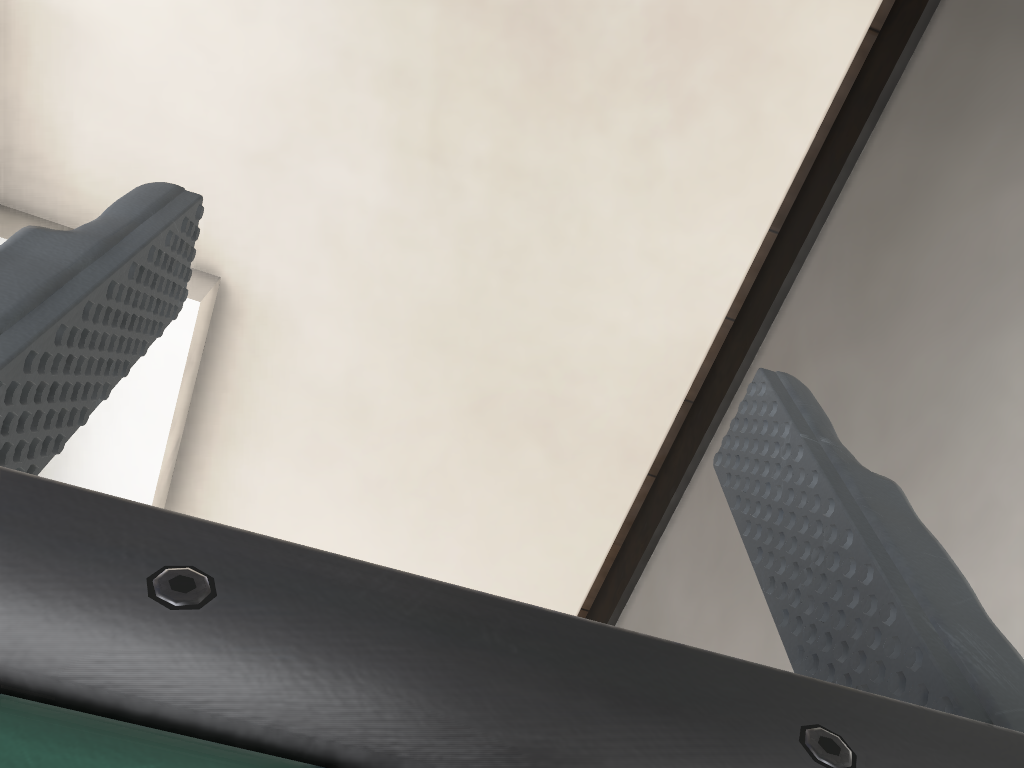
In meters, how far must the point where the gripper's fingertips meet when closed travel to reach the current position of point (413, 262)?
0.218

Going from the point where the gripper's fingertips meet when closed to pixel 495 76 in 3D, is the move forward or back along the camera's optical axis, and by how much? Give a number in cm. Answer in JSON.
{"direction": "forward", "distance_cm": 17.9}

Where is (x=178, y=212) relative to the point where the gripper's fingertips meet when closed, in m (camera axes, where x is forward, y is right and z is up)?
(-0.025, -0.050, 0.020)

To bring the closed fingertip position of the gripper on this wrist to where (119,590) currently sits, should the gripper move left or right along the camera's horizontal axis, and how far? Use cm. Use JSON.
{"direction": "left", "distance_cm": 2.0}

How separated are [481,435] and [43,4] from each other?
0.804 feet

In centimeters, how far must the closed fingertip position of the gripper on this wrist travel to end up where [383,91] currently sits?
21.4

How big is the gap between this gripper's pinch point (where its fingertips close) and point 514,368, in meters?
0.233

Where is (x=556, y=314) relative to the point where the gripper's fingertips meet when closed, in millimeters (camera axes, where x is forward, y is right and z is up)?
(222, 27, 21)

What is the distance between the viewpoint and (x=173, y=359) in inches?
15.07

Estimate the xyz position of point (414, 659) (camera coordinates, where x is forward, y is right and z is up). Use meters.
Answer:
(0.067, -0.007, -0.020)

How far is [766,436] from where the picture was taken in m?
0.175

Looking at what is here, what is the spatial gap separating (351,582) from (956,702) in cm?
7.3

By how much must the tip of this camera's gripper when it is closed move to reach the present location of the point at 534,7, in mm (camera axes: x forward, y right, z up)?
(169, 16, 133)

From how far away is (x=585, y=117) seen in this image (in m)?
0.372

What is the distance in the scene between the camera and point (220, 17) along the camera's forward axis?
355 mm

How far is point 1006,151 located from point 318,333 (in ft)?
2.201

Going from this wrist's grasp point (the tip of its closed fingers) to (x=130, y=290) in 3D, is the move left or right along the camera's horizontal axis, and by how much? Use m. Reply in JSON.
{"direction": "left", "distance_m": 0.050}

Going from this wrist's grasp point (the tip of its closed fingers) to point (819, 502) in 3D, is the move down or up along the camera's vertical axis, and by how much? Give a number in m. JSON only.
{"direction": "down", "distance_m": 0.028}

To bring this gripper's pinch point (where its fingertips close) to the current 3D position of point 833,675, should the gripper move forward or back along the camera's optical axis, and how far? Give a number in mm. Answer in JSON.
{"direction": "back", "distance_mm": 55}

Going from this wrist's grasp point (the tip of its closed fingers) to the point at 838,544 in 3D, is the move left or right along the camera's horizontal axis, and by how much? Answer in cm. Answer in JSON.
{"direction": "right", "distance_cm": 5.6}
